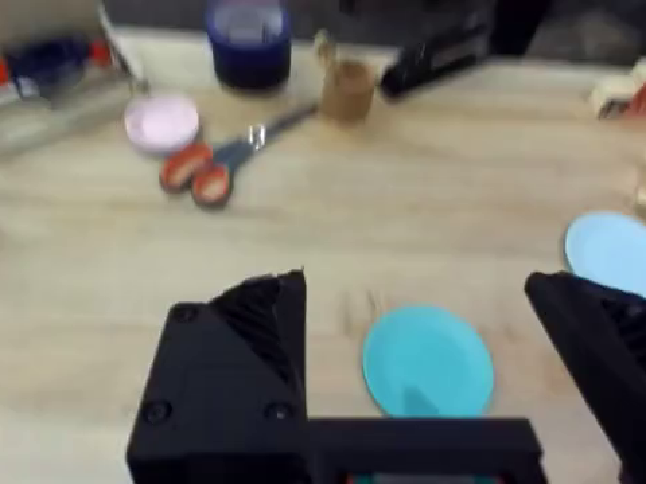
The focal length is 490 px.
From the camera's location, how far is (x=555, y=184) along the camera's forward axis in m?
0.565

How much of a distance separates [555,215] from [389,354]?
255 mm

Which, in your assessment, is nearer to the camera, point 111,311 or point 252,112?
point 111,311

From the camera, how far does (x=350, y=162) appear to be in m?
0.552

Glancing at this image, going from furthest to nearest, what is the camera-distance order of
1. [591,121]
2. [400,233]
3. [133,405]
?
[591,121] → [400,233] → [133,405]

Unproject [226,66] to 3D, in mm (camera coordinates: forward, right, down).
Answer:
(561, -111, -202)

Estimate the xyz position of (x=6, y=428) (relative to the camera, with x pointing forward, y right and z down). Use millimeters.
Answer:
(371, -246, 145)

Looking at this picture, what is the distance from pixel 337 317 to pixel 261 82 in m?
0.300

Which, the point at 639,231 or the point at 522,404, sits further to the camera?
the point at 639,231

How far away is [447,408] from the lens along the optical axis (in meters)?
0.414

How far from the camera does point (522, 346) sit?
45.5cm

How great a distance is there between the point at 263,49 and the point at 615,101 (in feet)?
1.434

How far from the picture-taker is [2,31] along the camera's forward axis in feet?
1.724

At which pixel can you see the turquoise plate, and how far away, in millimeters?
(429, 362), 434 millimeters

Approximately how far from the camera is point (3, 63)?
0.521 meters

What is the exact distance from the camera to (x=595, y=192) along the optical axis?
564 millimetres

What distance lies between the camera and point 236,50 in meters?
0.538

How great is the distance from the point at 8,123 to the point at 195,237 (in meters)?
0.244
